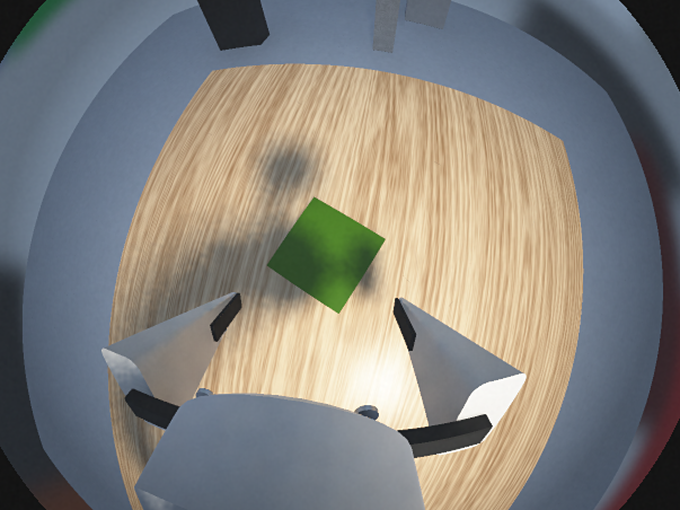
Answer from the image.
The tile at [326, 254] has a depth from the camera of 20 cm.
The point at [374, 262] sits 20 cm from the camera.
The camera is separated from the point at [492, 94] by 139 cm.
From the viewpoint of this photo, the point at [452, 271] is 20 cm away.
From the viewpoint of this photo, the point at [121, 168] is 134 cm away.
